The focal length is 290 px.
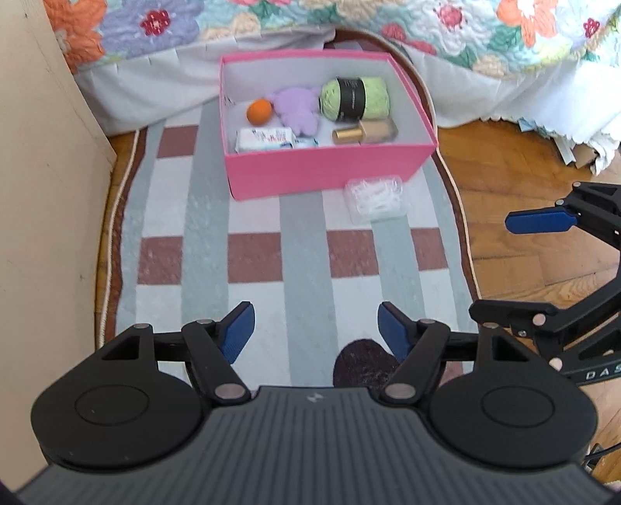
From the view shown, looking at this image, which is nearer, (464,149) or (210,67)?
(210,67)

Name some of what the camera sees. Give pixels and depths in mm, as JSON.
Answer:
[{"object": "white tissue pack", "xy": [266, 139], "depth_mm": 397}, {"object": "orange egg-shaped sponge", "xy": [259, 112], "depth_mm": 424}, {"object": "purple plush toy", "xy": [296, 110], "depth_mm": 431}, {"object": "gold-capped bottle", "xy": [365, 132], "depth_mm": 436}, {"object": "pink box", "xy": [330, 175], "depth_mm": 386}, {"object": "checked rug", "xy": [252, 249], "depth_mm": 378}]

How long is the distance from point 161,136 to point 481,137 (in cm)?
65.9

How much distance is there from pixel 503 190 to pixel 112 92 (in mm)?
749

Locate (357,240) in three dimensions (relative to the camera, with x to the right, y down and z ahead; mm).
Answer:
(63, 1, 405)

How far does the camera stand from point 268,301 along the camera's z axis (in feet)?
1.17

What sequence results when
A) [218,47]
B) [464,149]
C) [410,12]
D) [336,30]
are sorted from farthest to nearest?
[464,149], [336,30], [218,47], [410,12]

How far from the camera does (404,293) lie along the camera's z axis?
1.270ft

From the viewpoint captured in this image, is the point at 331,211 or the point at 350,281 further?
the point at 331,211

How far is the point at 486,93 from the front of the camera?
421mm

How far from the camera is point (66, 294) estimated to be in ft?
0.81

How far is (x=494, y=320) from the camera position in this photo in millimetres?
125

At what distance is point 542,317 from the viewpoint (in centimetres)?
10.0

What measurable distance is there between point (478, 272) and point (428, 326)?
401 millimetres

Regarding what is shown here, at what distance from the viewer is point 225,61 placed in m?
0.37

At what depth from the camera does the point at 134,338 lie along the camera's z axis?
7.9cm

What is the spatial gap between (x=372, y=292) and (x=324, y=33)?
17.59 inches

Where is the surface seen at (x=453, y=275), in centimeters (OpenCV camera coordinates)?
(21.9, 5.5, 40.9)
